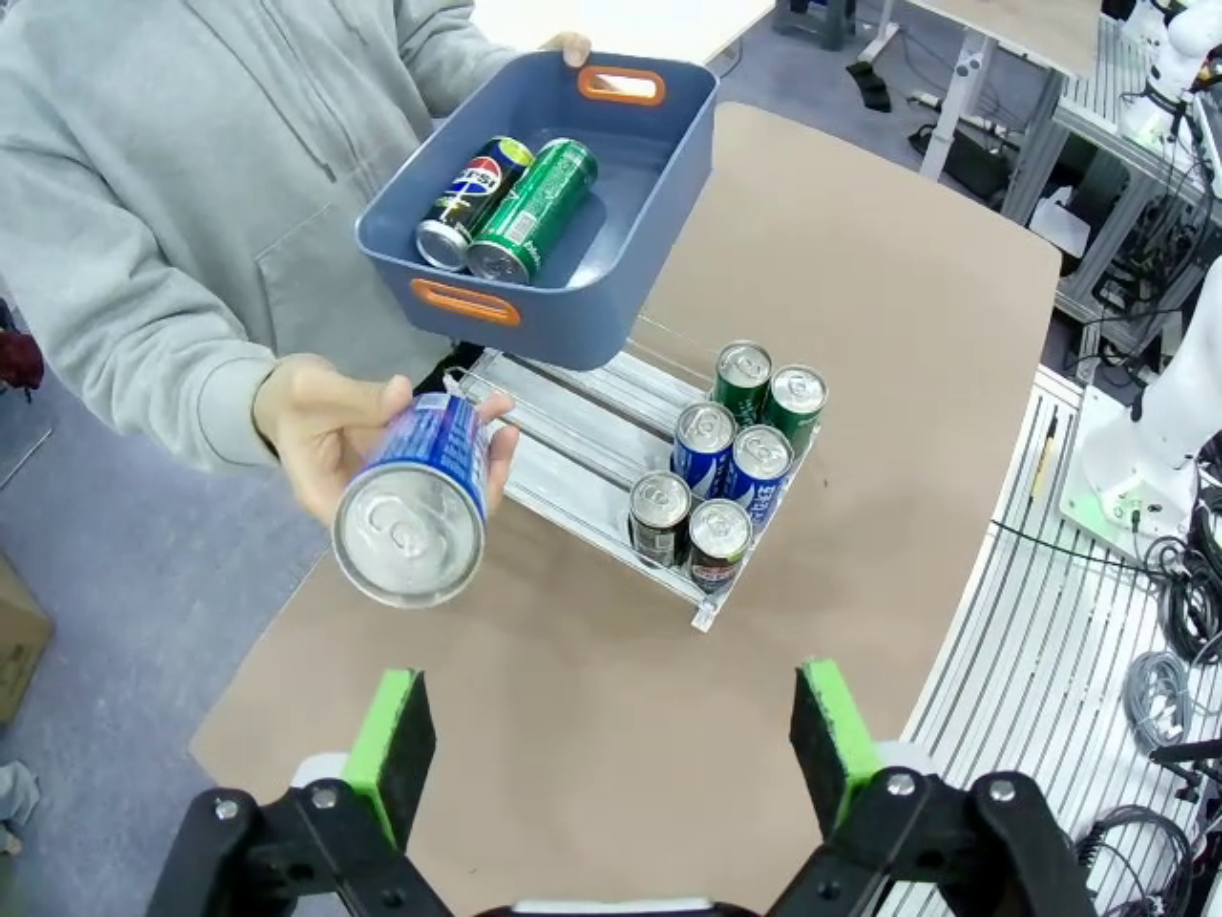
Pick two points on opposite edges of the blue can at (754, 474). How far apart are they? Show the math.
Actual size ≈ 4.6 cm
Opposite edges: (729, 464), (780, 485)
Size in pixels = √((780 - 729)² + (485 - 464)²) = 55 px
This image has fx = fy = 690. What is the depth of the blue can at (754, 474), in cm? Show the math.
Distance from the camera = focal length × actual size / size in pixels = 690 × 4.6 / 55 = 57.7 cm
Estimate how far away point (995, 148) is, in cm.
221.2
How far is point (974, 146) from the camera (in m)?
2.189
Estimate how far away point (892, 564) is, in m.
0.663
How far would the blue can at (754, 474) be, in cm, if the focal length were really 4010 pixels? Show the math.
Distance from the camera = focal length × actual size / size in pixels = 4010 × 4.6 / 55 = 335.4 cm
